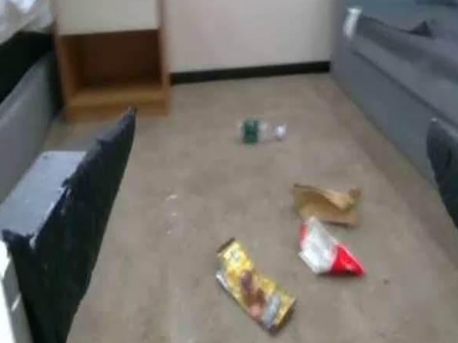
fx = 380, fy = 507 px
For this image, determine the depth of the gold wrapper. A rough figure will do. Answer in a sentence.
The depth of the gold wrapper is 79 cm.

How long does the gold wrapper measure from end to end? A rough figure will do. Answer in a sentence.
The longest side of the gold wrapper is approximately 20 cm.

